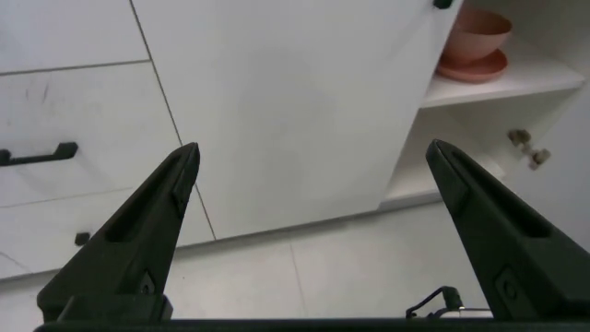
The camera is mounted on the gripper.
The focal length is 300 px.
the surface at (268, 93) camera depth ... 16.1 in
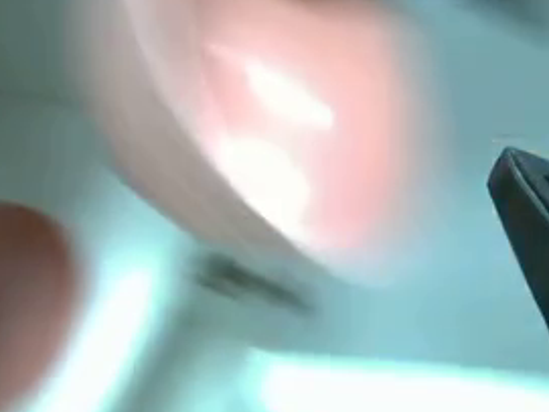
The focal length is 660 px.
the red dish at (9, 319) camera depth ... 15.3 in
